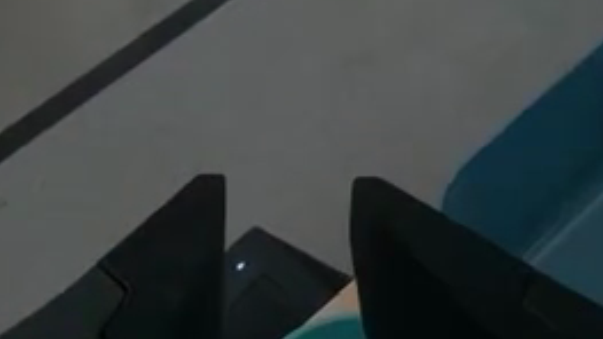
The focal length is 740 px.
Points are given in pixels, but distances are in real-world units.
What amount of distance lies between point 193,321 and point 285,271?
2.485 feet

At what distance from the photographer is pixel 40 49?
170.7cm

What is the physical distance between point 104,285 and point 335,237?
1.32 m

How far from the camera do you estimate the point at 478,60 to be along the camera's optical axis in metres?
1.58

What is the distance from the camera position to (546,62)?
61.34 inches

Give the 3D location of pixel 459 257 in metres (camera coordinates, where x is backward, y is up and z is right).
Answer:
(-0.081, -0.009, 0.016)

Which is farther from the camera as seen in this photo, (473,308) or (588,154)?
(588,154)

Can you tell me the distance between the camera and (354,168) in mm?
1462

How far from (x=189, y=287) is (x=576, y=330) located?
34mm

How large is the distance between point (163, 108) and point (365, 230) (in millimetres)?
1522

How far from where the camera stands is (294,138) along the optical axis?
4.955ft

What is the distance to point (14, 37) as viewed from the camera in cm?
173.5

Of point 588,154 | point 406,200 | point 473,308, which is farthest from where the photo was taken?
point 588,154

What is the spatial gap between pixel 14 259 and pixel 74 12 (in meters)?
0.66

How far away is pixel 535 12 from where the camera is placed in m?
1.63

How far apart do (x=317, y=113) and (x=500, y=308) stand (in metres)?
1.48

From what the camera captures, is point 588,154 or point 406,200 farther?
point 588,154

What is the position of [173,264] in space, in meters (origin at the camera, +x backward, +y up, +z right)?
(-0.076, -0.010, -0.013)

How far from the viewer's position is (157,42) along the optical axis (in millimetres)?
1688

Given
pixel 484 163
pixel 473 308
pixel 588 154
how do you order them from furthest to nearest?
pixel 588 154 → pixel 484 163 → pixel 473 308

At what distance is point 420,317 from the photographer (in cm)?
8.2

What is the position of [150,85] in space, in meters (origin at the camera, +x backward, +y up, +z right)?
(-1.619, 0.186, -0.338)

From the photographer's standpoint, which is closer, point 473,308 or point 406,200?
point 473,308
